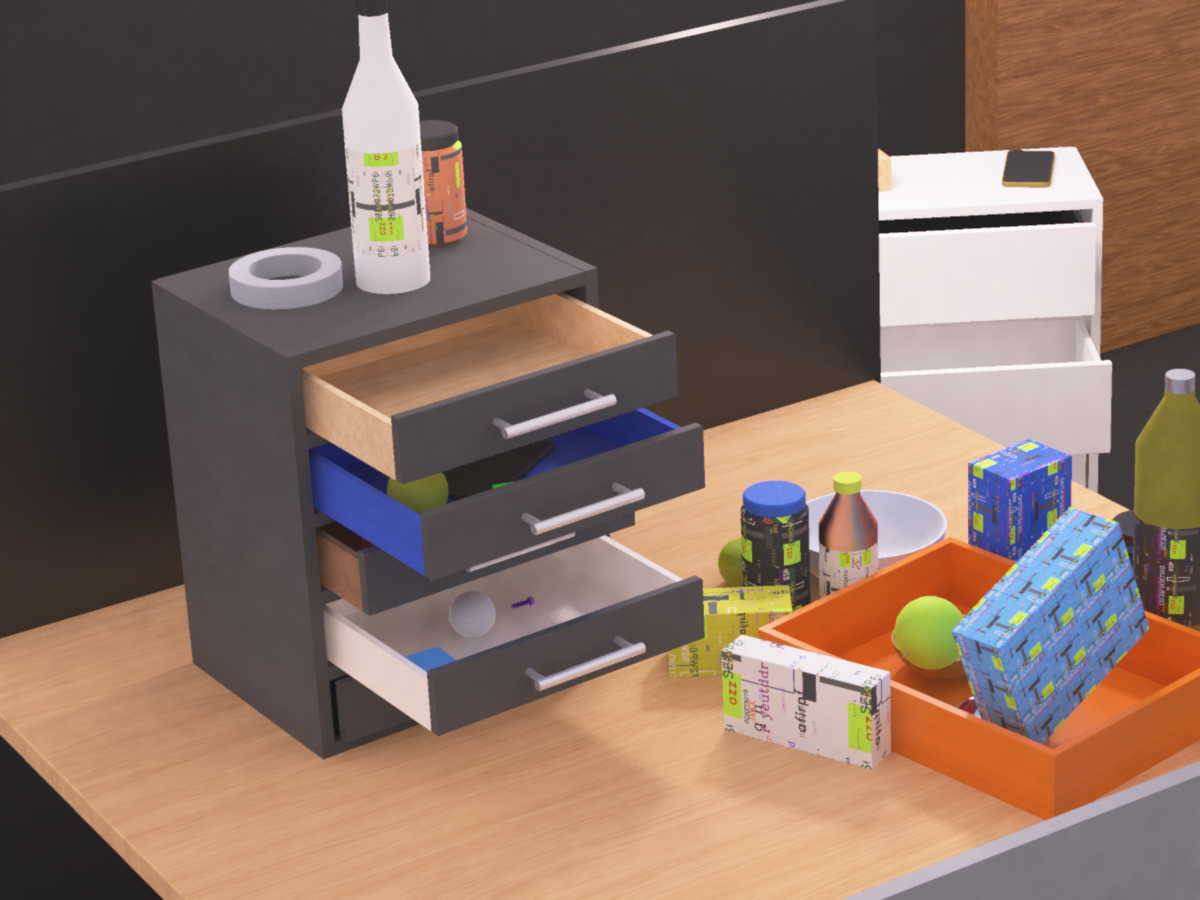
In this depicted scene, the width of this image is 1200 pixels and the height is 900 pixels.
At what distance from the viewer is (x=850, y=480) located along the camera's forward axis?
3.46 metres

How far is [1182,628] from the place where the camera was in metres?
3.34

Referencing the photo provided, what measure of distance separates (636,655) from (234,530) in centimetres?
44.2

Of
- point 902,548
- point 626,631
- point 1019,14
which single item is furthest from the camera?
point 1019,14

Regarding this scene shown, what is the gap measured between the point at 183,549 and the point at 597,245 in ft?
2.28

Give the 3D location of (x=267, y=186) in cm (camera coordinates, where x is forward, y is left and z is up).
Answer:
(360.5, 37.0, 29.3)

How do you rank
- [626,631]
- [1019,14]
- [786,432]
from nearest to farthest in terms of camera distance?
[626,631], [786,432], [1019,14]

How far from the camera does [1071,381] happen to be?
4.56 meters

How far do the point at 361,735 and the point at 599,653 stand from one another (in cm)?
27.7

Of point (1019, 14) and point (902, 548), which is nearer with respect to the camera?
point (902, 548)

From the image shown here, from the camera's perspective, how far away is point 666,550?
3739mm

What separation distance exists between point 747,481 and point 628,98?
0.48 meters

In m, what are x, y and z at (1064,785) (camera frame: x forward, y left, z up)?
(3.133, -0.449, -0.325)

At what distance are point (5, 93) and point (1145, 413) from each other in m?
2.27

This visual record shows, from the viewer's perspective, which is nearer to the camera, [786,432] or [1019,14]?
[786,432]

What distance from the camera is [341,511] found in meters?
3.19

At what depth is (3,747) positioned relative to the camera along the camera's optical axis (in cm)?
365.7

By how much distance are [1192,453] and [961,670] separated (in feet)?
1.08

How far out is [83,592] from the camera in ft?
11.97

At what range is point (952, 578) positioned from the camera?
11.705ft

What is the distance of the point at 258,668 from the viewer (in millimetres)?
3393

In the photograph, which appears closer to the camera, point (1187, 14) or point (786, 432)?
point (786, 432)

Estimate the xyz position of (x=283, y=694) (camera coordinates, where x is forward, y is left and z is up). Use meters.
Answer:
(3.359, 0.328, -0.254)
